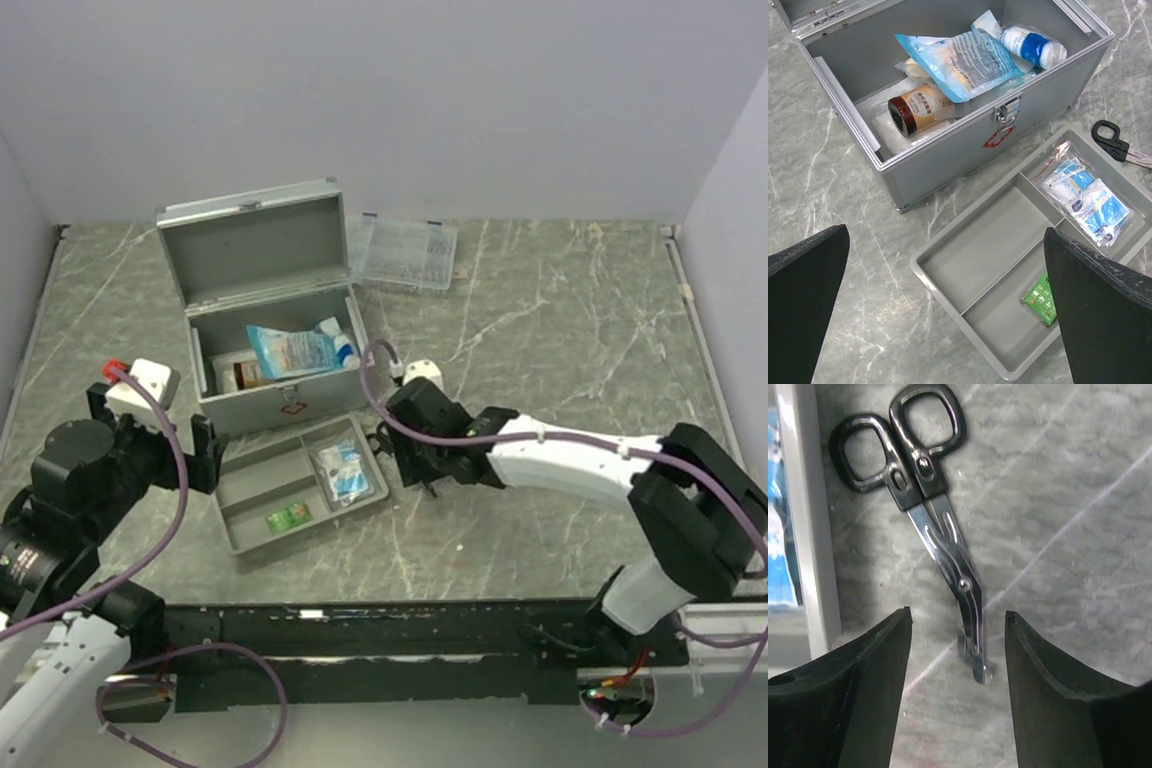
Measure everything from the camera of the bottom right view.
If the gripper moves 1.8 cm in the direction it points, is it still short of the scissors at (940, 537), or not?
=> yes
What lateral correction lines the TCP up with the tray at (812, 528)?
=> 5.8 cm left
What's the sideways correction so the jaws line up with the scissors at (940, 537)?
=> 0.9 cm left
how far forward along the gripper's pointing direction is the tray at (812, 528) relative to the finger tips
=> 2.3 cm
